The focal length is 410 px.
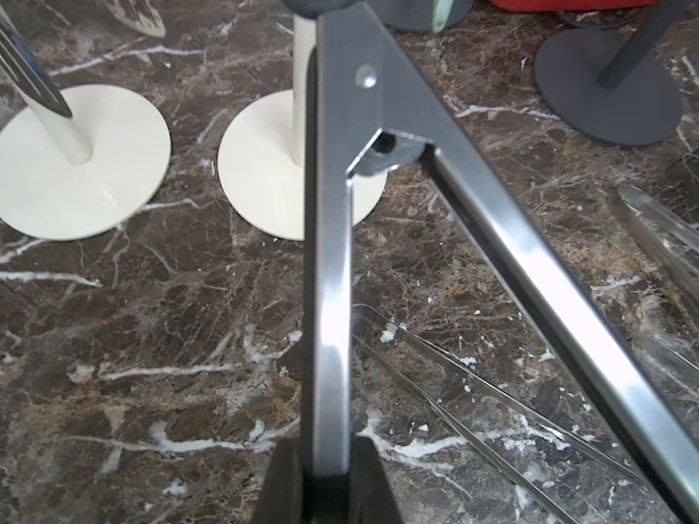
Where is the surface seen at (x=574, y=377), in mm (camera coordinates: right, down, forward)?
(44, 21, 85)

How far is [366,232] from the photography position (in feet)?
1.037

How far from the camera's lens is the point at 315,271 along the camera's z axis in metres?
0.081

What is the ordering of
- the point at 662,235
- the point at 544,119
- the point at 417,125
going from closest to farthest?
1. the point at 417,125
2. the point at 662,235
3. the point at 544,119

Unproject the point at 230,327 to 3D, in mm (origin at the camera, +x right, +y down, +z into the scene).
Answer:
(-82, 41, 278)

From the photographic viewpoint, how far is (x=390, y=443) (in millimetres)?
265

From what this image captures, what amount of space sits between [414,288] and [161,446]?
19.1 cm

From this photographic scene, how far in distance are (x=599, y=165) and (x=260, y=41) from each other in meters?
0.326

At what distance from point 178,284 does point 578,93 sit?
386mm

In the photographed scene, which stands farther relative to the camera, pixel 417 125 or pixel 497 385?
pixel 497 385

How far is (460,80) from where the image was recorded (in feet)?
1.266

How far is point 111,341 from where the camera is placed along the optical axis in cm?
26.6

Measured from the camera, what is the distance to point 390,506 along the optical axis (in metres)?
0.077

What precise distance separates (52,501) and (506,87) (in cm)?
45.2

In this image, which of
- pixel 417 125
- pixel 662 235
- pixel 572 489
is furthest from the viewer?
pixel 662 235

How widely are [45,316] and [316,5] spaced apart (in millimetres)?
284

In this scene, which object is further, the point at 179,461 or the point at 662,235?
the point at 662,235

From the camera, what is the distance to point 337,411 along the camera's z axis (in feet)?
0.267

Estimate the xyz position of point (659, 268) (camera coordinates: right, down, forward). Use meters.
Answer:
(0.237, 0.003, 0.333)

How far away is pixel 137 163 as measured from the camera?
1.022 ft

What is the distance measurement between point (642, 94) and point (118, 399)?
1.644 ft

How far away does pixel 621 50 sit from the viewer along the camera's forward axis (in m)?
0.369

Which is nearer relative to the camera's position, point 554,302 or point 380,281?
point 554,302
